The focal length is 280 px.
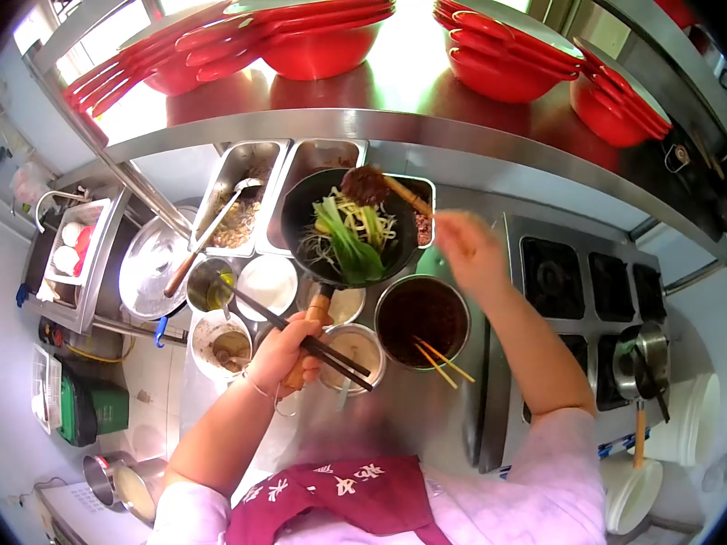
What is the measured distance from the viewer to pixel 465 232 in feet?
0.92

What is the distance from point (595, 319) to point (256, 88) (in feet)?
2.65

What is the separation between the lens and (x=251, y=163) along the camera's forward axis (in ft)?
2.33

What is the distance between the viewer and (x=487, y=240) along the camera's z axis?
0.28m

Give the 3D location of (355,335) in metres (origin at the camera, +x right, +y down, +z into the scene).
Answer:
(-0.017, 0.132, 0.583)

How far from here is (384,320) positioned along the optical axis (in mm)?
605

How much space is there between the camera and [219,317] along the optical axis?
0.55m

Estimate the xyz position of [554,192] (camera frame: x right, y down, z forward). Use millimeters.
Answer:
(540, -233, 638)

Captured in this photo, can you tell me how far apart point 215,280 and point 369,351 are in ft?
1.37

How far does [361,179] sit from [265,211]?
27.2 centimetres

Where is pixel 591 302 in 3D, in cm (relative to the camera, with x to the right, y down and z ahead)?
(56.0, 6.5, 51.6)

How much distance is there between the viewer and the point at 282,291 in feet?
1.97

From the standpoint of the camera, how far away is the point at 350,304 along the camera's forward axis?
0.59 meters

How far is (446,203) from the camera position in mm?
750

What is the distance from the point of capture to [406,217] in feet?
1.55
